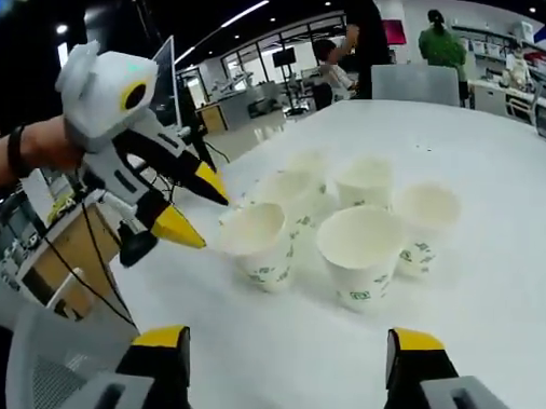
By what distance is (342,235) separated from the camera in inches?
7.42

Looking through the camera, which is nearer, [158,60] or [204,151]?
[158,60]

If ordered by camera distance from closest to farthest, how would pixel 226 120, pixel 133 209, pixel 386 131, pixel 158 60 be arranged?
pixel 133 209
pixel 158 60
pixel 386 131
pixel 226 120

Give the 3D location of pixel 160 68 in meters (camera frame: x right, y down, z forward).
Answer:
(-0.292, -0.352, 0.451)

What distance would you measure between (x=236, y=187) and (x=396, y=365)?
46.8cm

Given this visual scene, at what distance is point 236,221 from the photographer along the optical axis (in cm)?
24.7

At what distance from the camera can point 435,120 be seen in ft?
1.885

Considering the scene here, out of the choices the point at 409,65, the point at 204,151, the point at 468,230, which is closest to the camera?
the point at 468,230

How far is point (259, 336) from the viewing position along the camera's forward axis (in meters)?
0.201

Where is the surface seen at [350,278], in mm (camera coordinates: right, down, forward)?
(59, 57, 159)

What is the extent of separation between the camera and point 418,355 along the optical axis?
60 mm

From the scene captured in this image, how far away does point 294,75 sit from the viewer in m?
4.063

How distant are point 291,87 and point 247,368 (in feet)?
15.313

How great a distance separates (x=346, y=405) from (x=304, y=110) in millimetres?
4289

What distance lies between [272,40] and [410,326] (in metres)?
5.446

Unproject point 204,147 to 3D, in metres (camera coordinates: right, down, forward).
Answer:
(-0.208, -0.175, 0.649)

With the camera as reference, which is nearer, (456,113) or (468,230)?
(468,230)

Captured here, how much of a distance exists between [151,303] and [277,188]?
250 mm

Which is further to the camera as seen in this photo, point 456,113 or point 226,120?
point 226,120

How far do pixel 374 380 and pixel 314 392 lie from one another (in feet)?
0.172

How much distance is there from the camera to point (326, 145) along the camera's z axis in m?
0.569

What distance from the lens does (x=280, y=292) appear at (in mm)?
242

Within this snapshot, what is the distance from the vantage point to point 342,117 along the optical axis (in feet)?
2.548
